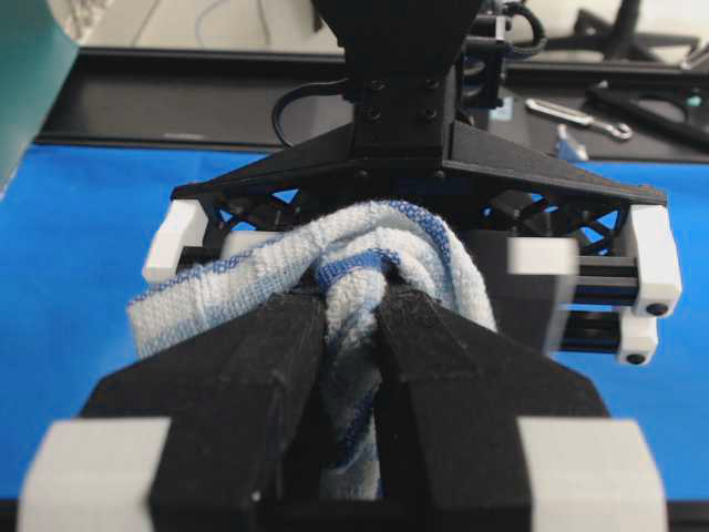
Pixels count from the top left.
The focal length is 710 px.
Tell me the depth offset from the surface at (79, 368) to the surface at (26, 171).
16.7 centimeters
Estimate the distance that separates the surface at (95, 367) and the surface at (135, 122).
32.5 centimeters
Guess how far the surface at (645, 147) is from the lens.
69.3 centimeters
